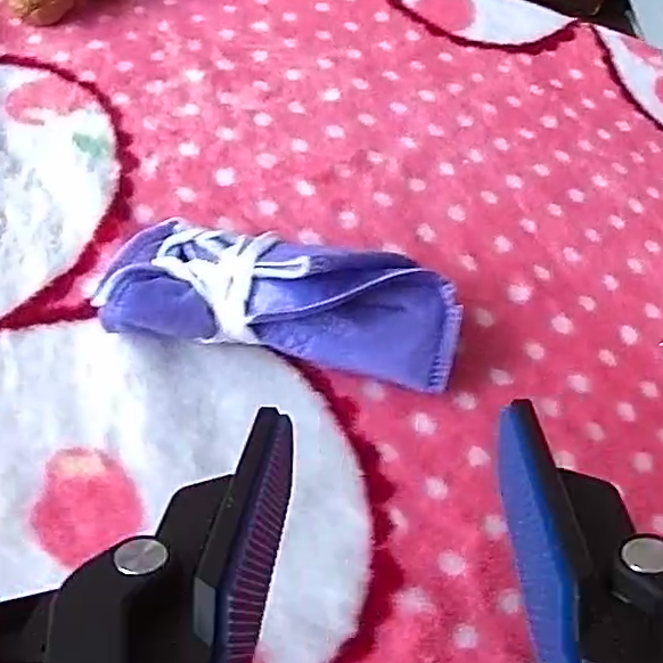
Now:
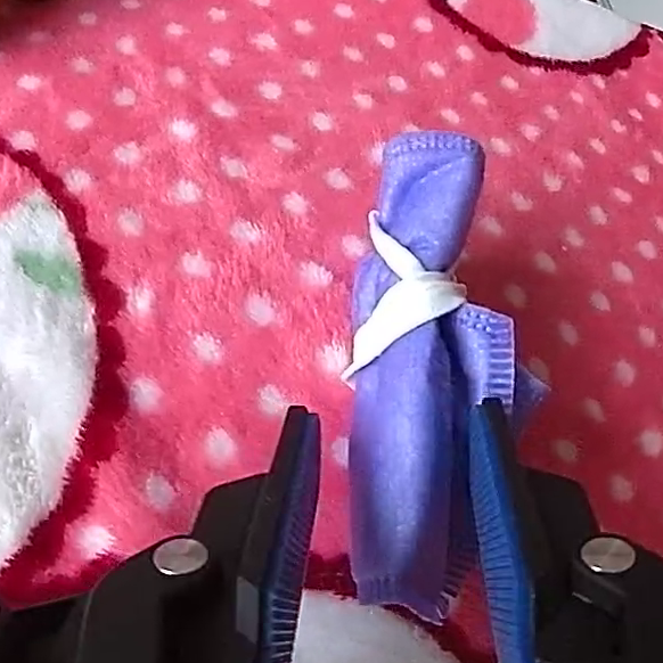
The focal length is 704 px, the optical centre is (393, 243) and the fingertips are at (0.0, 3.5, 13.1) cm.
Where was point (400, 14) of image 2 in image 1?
[364, 9]
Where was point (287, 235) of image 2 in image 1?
[251, 137]
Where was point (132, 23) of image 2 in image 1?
[168, 13]
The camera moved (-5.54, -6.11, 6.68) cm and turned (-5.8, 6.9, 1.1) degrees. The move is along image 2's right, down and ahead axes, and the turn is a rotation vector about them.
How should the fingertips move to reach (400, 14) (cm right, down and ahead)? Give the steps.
Match in image 1: (364, 9)
Lens distortion: small
Corrected for the turn = (364, 9) rotated by (5.8, -6.9, -1.1) degrees = (270, -75)
Parallax in x = 270 - 400 = -130 px
Pixels from centre = 270 - 393 = -123 px
Depth = (focal length * move right - pixels from centre * move ahead) / parallax = (704 * (-5.54) - (-123) * 6.68) / (-130) = (-3900.16 - (-821.64)) / (-130) = -3078.52 / (-130) = 23.7 cm
Right of the camera ≈ 0.2 cm
Down from the camera ≈ -8.0 cm
From the fingertips = (right, down, depth) - fingertips = (0.2, -8.0, 23.7) - (0.0, 3.5, 13.1) = (0.2, -11.5, 10.6) cm
Between the fingers? no
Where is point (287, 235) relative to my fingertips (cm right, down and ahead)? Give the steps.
Match in image 1: (251, 137)
Lens distortion: small
Corrected for the turn = (251, 137) rotated by (5.8, -6.9, -1.1) degrees = (153, 62)
Parallax in y = 62 - 235 = -173 px
Pixels from centre = 62 - 243 = -181 px
Depth = (focal length * move down - pixels from centre * move ahead) / parallax = (704 * (-6.11) - (-181) * 6.68) / (-173) = (-4301.44 - (-1209.08)) / (-173) = -3092.36 / (-173) = 17.9 cm
Right of the camera = (x - centre x) * depth / focal length = (287 - 393) * 17.9 / 704 = -2.7 cm
Down from the camera = (y - centre y) * depth / focal length = (235 - 243) * 17.9 / 704 = -0.2 cm
From the fingertips = (right, down, depth) - fingertips = (-2.7, -0.2, 17.9) - (0.0, 3.5, 13.1) = (-2.7, -3.7, 4.8) cm
Between the fingers? no
